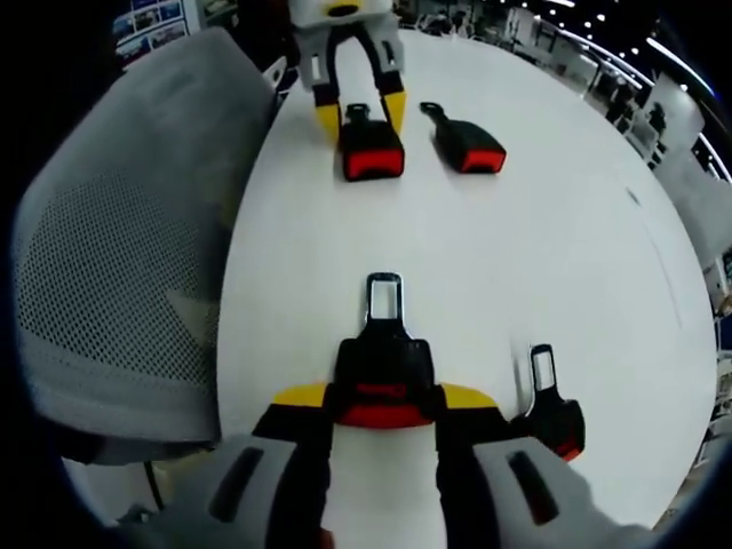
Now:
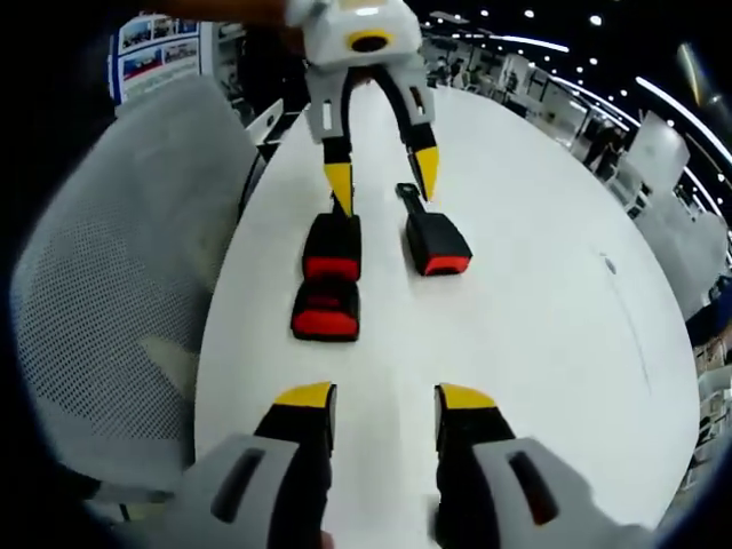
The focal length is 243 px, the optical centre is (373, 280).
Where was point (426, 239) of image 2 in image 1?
[461, 135]
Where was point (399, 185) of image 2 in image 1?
[422, 104]
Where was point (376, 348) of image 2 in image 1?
[425, 236]
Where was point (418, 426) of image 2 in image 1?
[480, 319]
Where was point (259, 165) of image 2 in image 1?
[277, 102]
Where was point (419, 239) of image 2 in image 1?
[454, 137]
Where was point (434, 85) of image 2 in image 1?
[439, 34]
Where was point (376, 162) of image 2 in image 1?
hidden
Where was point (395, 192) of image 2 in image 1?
[419, 110]
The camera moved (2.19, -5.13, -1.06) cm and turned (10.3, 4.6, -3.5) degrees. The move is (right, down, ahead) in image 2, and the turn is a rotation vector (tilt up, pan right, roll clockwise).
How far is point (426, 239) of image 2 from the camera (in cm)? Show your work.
In image 1: (461, 135)
Lens distortion: too large to triangulate
Depth by eye ≈ 21.8 cm
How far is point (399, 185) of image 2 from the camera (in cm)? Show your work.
In image 1: (422, 104)
Lens distortion: too large to triangulate
Depth by eye ≈ 30.7 cm
